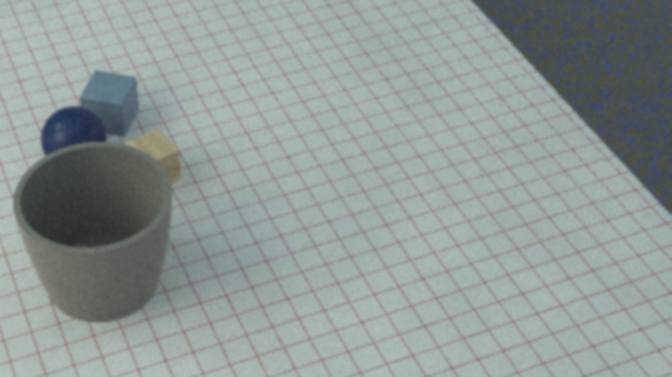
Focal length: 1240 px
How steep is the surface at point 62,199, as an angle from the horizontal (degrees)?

around 81 degrees

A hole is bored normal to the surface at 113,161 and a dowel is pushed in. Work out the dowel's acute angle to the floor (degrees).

around 4 degrees

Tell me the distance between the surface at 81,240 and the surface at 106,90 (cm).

around 11.2 centimeters

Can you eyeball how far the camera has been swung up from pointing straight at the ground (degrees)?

around 46 degrees

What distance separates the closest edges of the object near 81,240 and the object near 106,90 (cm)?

around 8.2 centimeters

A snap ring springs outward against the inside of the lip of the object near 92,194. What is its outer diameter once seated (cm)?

around 7.7 centimeters

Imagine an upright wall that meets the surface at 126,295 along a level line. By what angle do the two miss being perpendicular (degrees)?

around 79 degrees

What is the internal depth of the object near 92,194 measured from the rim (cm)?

around 6.2 centimeters

